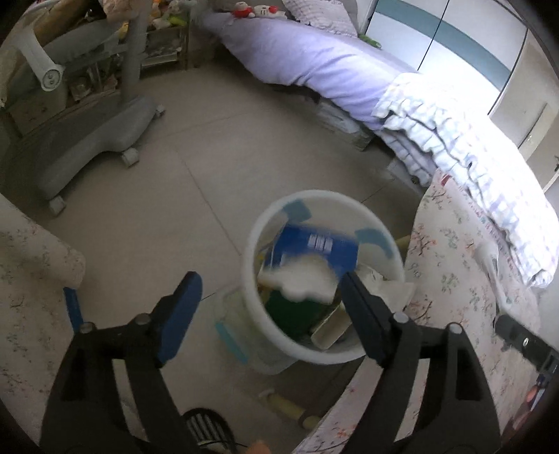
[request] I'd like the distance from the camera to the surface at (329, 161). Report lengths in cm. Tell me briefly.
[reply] 77.2 cm, roughly.
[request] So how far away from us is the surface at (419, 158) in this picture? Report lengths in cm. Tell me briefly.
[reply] It's roughly 44.3 cm from the lens.
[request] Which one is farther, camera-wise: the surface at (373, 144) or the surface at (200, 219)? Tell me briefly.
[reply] The surface at (373, 144) is more distant.
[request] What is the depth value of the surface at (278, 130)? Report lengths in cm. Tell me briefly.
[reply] Roughly 81.6 cm from the viewpoint.
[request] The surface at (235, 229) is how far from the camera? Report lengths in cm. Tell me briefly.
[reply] About 54.8 cm from the camera.
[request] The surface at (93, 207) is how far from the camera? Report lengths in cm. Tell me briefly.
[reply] 48.1 cm.
